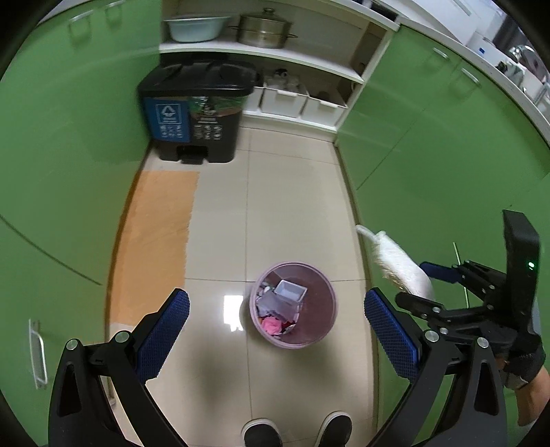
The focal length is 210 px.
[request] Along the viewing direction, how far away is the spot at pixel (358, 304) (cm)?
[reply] 72.5 centimeters
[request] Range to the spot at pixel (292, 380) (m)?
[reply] 0.558 meters
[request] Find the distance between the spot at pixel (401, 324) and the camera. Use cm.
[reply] 7.2 centimeters
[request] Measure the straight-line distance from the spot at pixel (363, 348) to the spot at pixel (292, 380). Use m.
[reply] 0.289 meters
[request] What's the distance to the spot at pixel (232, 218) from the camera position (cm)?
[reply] 75.9 centimeters
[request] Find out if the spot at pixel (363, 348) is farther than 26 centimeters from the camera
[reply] yes
